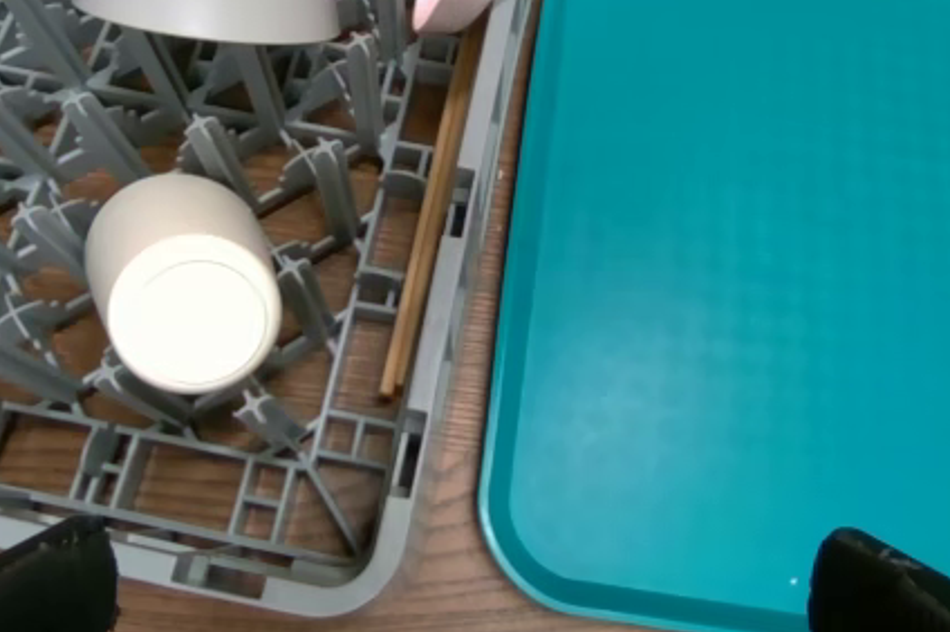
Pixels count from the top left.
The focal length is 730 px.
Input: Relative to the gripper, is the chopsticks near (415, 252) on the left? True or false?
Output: True.
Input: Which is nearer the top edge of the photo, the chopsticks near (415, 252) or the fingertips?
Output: The chopsticks near (415, 252).
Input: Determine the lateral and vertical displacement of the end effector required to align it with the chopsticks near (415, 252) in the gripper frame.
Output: 0.9 in left / 2.3 in down.
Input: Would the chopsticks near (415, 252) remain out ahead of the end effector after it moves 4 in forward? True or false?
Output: True.
